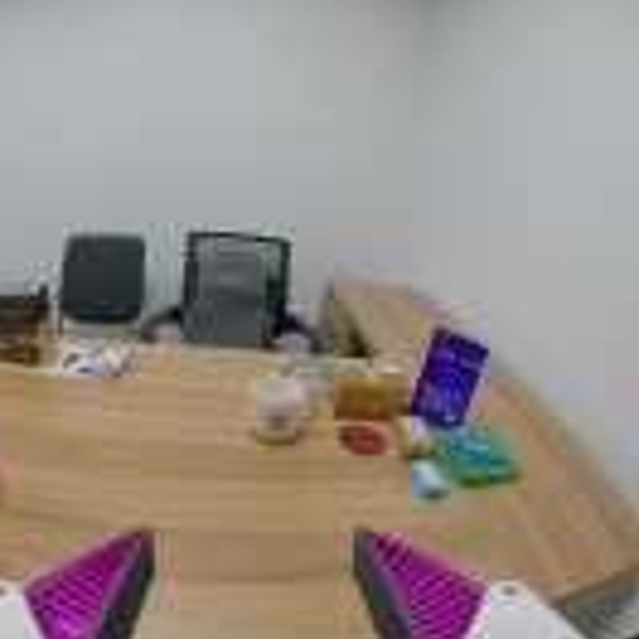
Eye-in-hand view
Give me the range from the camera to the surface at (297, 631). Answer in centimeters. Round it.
That's 37cm.

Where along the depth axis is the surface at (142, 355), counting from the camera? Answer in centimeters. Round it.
It's roughly 90cm from the lens.

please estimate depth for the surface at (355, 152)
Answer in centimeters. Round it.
Looks like 196cm.

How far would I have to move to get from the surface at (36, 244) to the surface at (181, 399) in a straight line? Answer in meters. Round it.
Estimated: 1.59m.

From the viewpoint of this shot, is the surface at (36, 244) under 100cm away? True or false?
False

